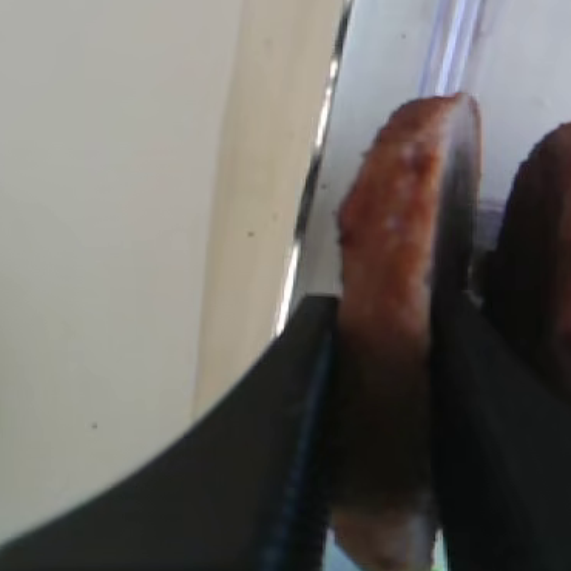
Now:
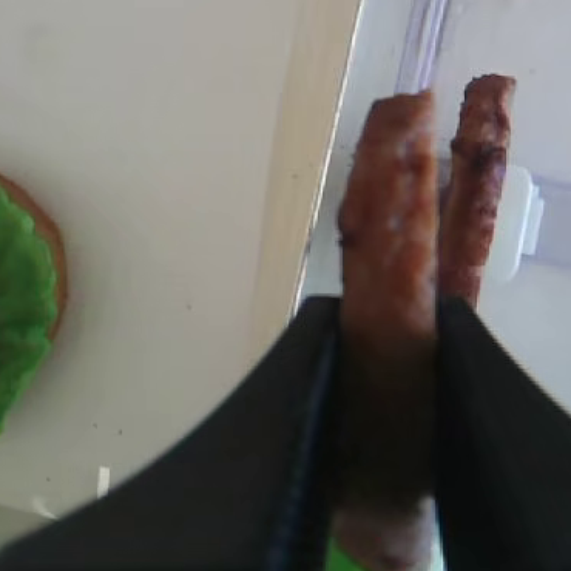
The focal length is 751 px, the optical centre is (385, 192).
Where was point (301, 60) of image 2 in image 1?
[259, 49]
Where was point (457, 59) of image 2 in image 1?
[505, 50]
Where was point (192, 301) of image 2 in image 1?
[103, 411]
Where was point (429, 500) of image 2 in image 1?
moved
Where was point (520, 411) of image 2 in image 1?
on the gripper
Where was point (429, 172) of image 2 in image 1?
moved
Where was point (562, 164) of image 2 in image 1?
out of view
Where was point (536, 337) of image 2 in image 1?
out of view
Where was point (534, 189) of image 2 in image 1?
out of view
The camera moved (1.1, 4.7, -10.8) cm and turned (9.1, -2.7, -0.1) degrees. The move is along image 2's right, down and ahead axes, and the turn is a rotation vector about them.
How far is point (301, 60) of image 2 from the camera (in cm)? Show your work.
In image 1: (259, 49)
Lens distortion: small
With the camera's turn undone = (259, 49) rotated by (-9.1, 2.7, 0.1) degrees = (297, 170)
Shift in y = 170 - 60 = 110 px
Pixels from centre = 170 - 192 = -22 px
Depth = (focal length * move down - pixels from centre * move ahead) / shift = (751 * 4.7 - (-22) * (-10.8)) / 110 = (3529.7 - 237.6) / 110 = 3292.1 / 110 = 29.9 cm
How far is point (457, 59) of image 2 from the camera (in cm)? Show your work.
In image 1: (505, 50)
Lens distortion: small
With the camera's turn undone = (505, 50) rotated by (-9.1, 2.7, 0.1) degrees = (539, 170)
Shift in y = 170 - 59 = 111 px
Pixels from centre = 170 - 192 = -22 px
Depth = (focal length * move down - pixels from centre * move ahead) / shift = (751 * 4.7 - (-22) * (-10.8)) / 111 = (3529.7 - 237.6) / 111 = 3292.1 / 111 = 29.7 cm
